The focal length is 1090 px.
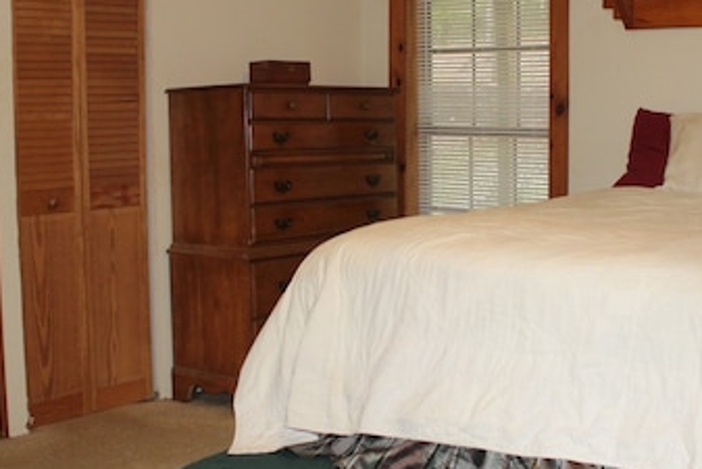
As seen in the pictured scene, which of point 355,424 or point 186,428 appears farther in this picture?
point 186,428

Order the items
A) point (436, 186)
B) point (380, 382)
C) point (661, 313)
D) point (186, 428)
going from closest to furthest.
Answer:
1. point (661, 313)
2. point (380, 382)
3. point (186, 428)
4. point (436, 186)

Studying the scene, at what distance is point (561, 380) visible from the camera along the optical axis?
2262 mm

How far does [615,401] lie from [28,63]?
253 cm

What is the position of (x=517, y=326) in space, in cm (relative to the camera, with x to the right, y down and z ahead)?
(36, 20, 235)

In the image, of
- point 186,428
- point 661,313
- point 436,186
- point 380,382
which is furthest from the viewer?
point 436,186

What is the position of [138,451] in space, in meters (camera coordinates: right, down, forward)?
(-0.71, 0.72, 3.72)

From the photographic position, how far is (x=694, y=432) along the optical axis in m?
2.08

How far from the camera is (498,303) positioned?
2.38 meters

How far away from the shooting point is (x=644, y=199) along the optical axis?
11.5 ft

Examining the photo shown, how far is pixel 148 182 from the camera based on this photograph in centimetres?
429

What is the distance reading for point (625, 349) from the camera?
2179mm

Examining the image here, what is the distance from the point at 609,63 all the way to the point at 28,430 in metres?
2.60

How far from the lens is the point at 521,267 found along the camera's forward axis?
7.80ft

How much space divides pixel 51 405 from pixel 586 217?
6.91 ft

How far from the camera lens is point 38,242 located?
3930mm

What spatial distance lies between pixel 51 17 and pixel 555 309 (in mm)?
2392

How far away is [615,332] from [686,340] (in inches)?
5.9

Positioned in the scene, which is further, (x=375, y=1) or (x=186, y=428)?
(x=375, y=1)

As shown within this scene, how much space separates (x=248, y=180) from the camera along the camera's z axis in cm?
408

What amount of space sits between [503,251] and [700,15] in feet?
6.56

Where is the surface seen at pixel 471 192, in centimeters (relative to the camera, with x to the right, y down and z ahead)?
(54, -19, 489)
